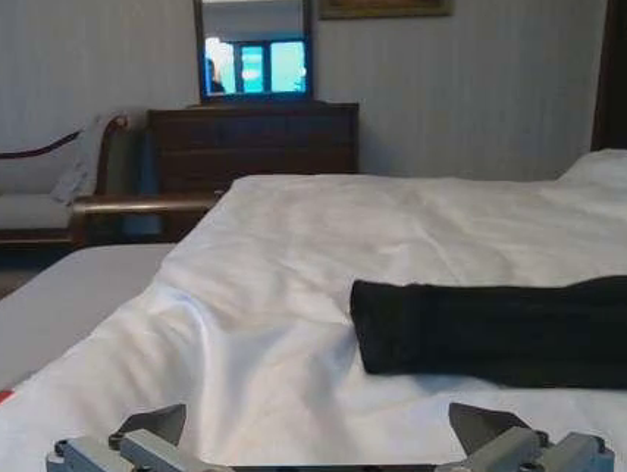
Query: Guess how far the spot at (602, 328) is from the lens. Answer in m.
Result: 0.485
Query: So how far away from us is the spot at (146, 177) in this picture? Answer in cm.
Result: 341.3
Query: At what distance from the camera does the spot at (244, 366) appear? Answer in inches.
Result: 18.9
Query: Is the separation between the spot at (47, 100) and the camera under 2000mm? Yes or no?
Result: no
